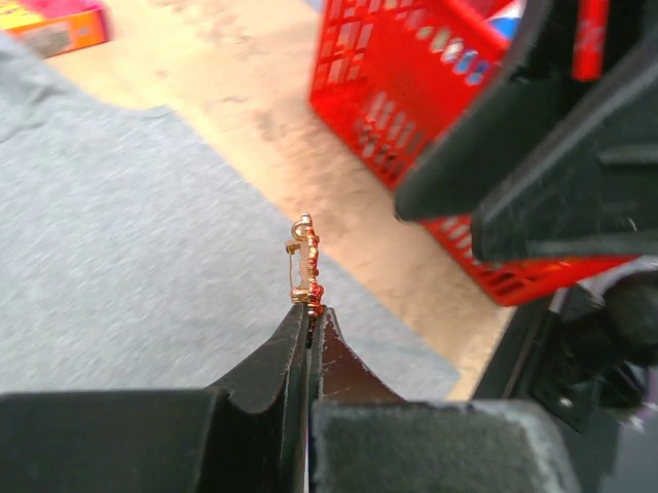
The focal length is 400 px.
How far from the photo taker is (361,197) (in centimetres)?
50.5

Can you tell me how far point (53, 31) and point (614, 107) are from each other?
547 mm

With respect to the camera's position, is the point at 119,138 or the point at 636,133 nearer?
the point at 636,133

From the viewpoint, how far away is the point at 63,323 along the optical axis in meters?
0.32

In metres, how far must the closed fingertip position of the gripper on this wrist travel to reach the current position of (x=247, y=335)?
0.23

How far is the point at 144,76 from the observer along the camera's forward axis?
48.5cm

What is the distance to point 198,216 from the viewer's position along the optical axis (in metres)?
0.41

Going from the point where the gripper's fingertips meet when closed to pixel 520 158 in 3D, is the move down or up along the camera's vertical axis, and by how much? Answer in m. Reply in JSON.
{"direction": "up", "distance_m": 0.060}

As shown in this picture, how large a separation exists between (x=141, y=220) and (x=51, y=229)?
73 mm

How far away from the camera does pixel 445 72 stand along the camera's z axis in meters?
0.38

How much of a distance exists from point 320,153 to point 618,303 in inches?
14.76

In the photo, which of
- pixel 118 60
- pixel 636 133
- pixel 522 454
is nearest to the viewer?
pixel 522 454

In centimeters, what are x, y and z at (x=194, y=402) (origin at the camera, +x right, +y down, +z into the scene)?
(-1.2, 1.3, 3.4)

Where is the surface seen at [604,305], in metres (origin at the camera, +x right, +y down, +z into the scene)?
(0.287, 0.060, 0.424)

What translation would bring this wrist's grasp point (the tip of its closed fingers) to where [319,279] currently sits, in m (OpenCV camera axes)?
(-0.009, 0.007, 0.273)

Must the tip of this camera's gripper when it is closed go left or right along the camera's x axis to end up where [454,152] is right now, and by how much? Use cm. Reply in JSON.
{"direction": "right", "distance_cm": 5.3}

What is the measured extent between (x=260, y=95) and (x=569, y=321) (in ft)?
1.61

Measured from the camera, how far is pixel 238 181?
451 millimetres

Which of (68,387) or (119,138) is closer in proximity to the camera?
(68,387)

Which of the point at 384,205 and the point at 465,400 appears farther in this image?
the point at 384,205

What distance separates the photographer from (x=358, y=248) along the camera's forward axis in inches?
18.19

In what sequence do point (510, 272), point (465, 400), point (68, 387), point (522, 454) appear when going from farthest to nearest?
point (510, 272) > point (465, 400) > point (68, 387) > point (522, 454)

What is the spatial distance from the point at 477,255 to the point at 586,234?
0.092ft

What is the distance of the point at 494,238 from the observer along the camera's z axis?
0.10 metres

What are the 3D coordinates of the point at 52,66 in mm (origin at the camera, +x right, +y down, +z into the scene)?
(-317, -206, 445)

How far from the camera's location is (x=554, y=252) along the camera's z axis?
0.325 feet

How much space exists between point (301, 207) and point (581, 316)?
355mm
